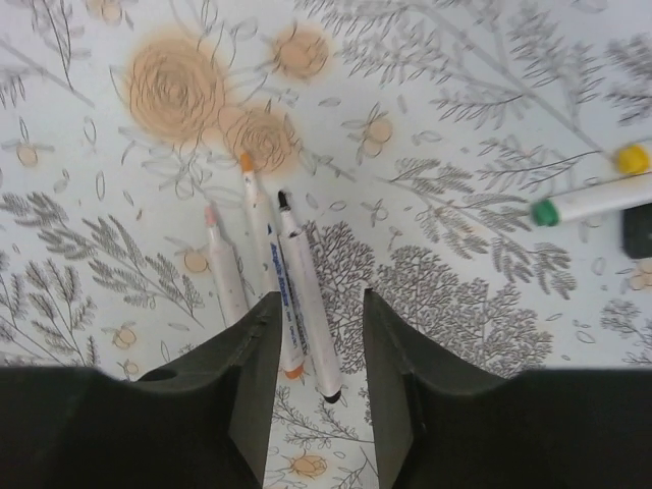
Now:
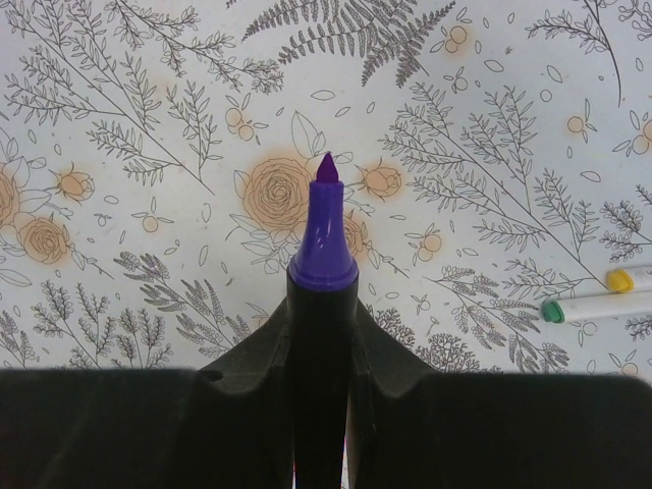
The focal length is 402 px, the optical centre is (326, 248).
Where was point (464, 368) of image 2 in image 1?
[439, 285]
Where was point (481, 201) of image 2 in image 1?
[437, 63]
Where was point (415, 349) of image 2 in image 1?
[376, 270]
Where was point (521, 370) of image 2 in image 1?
[509, 280]
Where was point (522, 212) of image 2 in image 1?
[494, 72]
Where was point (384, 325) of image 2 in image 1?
[334, 244]
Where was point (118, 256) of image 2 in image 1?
[2, 200]
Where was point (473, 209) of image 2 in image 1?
[427, 77]
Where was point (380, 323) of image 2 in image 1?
[328, 242]
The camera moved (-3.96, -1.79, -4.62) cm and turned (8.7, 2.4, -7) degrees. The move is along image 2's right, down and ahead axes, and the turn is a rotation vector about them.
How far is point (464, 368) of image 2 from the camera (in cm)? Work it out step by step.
Same point in image 1: (439, 285)
Lens distortion: small
Corrected for the turn = (439, 285) rotated by (-8.7, -2.4, 7) degrees = (415, 360)
Disparity in x = 415 - 464 = -49 px
Pixels from centre = 415 - 326 = 89 px
Depth = (focal length * move right - pixels from centre * move ahead) / disparity = (402 * (-3.96) - 89 * (-4.62)) / (-49) = (-1591.92 - (-411.18)) / (-49) = -1180.74 / (-49) = 24.1 cm
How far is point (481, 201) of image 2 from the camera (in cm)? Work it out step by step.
Same point in image 1: (437, 63)
Lens distortion: small
Corrected for the turn = (437, 63) rotated by (-8.7, -2.4, 7) degrees = (430, 147)
Disparity in y = 147 - 201 = -54 px
Pixels from centre = 147 - 248 = -101 px
Depth = (focal length * move down - pixels from centre * move ahead) / disparity = (402 * (-1.79) - (-101) * (-4.62)) / (-54) = (-719.58 - 466.62) / (-54) = -1186.2 / (-54) = 22.0 cm
